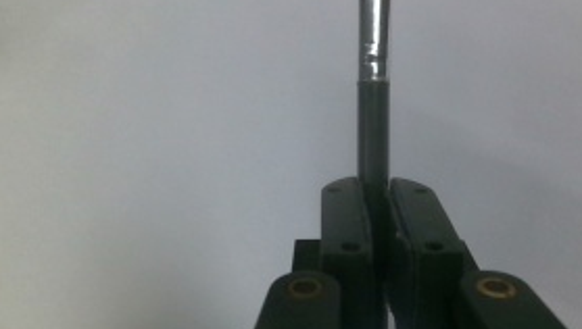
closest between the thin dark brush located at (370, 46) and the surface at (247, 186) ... thin dark brush located at (370, 46)
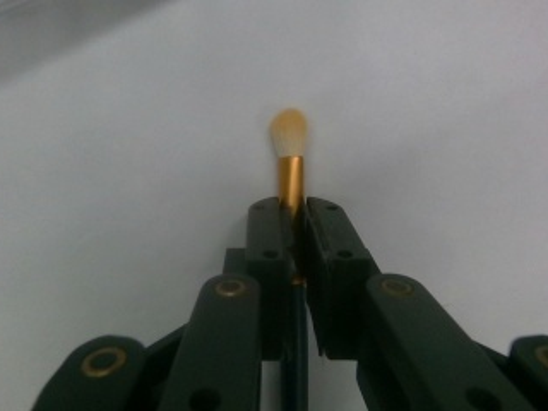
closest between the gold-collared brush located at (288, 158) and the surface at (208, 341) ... surface at (208, 341)
